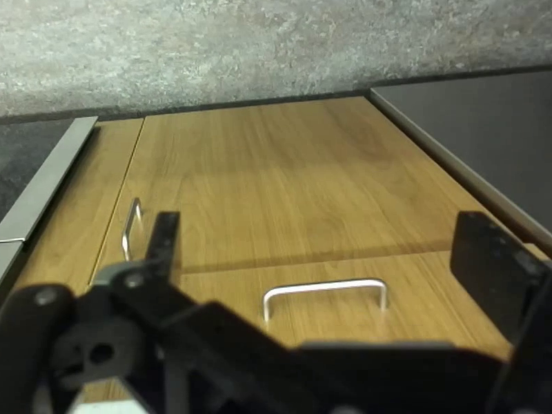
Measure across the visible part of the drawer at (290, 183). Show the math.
True span ≈ 45.3 cm
Opposite edges: (118, 198), (442, 170)
Apparent span = √((442 - 118)² + (198 - 170)²) = 325 px
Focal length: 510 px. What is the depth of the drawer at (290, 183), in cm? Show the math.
Depth = focal length × true span / apparent span = 510 × 45.3 / 325 = 71.1 cm
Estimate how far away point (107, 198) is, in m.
0.720
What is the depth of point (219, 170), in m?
0.781
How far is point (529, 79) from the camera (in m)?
1.008
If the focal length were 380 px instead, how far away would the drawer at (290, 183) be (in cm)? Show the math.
Depth = focal length × true span / apparent span = 380 × 45.3 / 325 = 53.0 cm
